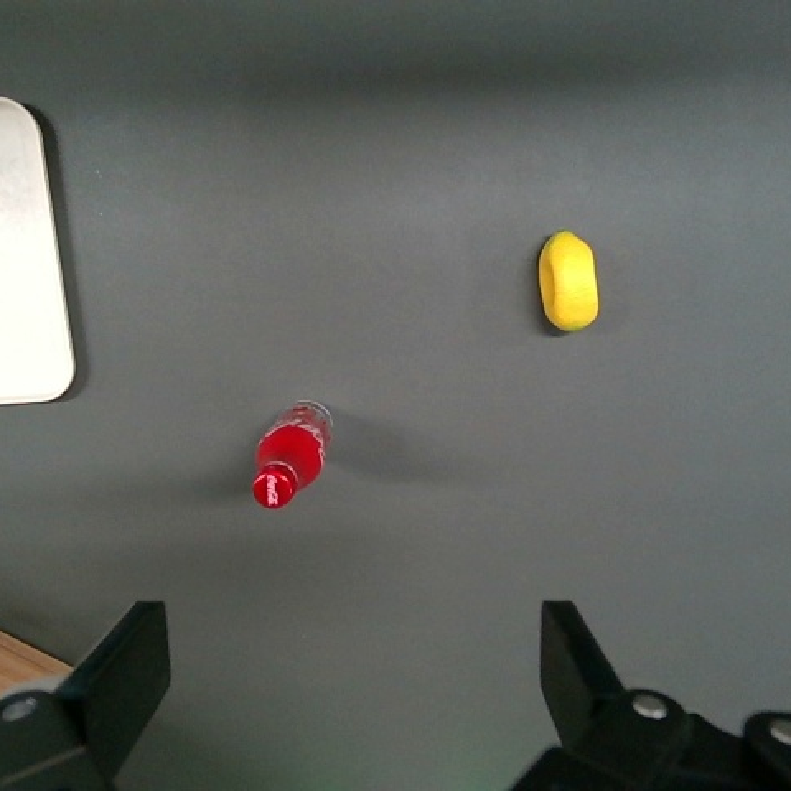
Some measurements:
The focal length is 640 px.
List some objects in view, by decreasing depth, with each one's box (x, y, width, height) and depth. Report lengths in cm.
1. yellow object: [539, 231, 59, 100]; 54.0 cm
2. red soda bottle: [252, 400, 79, 109]; 46.2 cm

